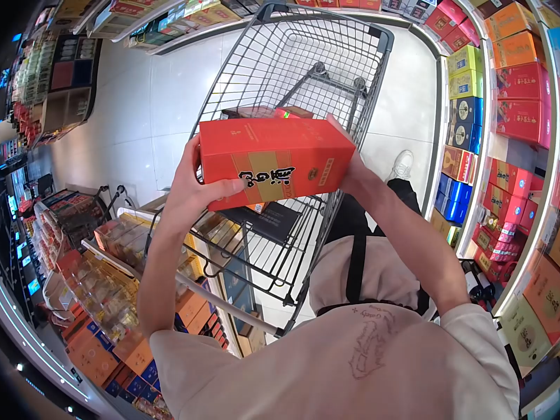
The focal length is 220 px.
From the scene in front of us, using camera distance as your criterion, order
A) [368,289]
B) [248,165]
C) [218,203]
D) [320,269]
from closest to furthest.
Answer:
[248,165] < [218,203] < [368,289] < [320,269]

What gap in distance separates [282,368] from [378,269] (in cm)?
28.4

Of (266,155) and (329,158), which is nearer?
(266,155)

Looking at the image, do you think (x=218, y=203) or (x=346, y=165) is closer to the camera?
(x=218, y=203)

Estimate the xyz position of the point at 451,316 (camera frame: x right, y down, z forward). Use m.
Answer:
(0.237, 0.152, 0.201)

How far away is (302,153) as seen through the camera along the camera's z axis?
283 mm

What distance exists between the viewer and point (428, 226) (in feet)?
0.891

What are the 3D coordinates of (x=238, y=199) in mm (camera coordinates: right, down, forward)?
(-59, -15, 300)

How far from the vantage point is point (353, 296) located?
0.393 m

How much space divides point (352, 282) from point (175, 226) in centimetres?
34.9

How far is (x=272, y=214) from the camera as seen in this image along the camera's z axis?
2.361 ft

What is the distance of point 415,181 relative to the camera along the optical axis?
3.809ft

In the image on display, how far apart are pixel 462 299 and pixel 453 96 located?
107.1cm

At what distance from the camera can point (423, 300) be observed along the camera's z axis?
14.80 inches

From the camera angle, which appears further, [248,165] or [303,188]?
[303,188]

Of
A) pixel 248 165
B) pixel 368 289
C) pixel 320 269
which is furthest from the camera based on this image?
pixel 320 269

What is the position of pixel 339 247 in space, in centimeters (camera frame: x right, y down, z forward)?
(14.8, 9.4, 52.1)

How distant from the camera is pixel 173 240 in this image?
28.0cm

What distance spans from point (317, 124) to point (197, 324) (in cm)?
126.1

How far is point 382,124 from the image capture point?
1187 millimetres

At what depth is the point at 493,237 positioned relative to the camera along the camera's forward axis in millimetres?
496

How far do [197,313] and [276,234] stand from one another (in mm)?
827

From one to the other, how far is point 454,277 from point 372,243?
262 millimetres
